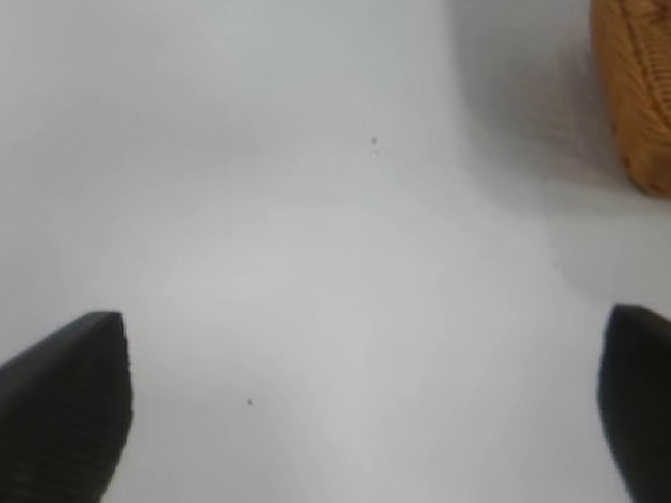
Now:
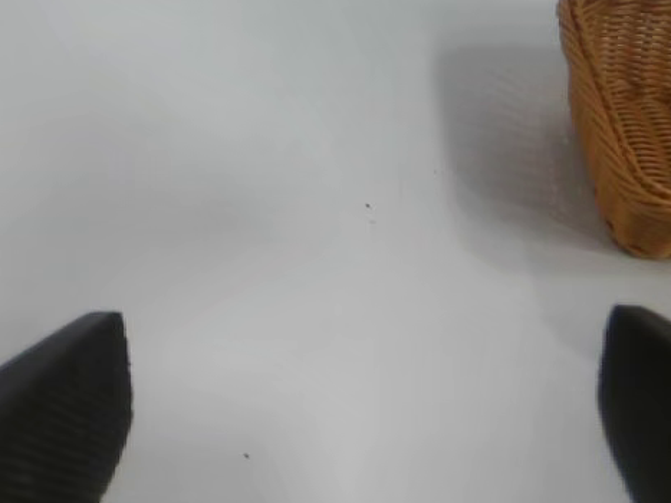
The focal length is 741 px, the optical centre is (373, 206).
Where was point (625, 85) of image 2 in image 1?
[651, 7]
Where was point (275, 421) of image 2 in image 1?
[274, 366]
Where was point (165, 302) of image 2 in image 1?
[159, 241]
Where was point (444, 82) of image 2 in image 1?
[455, 1]
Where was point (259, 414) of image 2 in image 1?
[257, 359]
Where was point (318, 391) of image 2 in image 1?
[318, 336]
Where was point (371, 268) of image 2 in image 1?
[374, 206]
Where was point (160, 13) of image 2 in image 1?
out of view
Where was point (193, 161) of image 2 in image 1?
[185, 88]
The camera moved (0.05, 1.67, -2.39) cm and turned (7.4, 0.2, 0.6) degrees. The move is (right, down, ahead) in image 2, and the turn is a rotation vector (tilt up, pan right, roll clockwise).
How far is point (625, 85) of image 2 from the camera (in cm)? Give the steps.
Match in image 1: (651, 7)
Lens distortion: small
Corrected for the turn = (651, 7) rotated by (-7.4, -0.2, -0.6) degrees = (639, 104)
Shift in y = 104 - 85 = 19 px
Pixels from centre = 104 - 206 = -102 px
Depth = (focal length * move down - pixels from centre * move ahead) / shift = (741 * 1.67 - (-102) * (-2.39)) / 19 = (1237.47 - 243.78) / 19 = 993.69 / 19 = 52.3 cm
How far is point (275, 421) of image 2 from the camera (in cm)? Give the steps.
Match in image 1: (274, 366)
Lens distortion: small
Corrected for the turn = (274, 366) rotated by (-7.4, -0.2, -0.6) degrees = (270, 471)
Shift in y = 471 - 421 = 50 px
Pixels from centre = 471 - 206 = 265 px
Depth = (focal length * move down - pixels from centre * move ahead) / shift = (741 * 1.67 - 265 * (-2.39)) / 50 = (1237.47 - (-633.35)) / 50 = 1870.82 / 50 = 37.4 cm
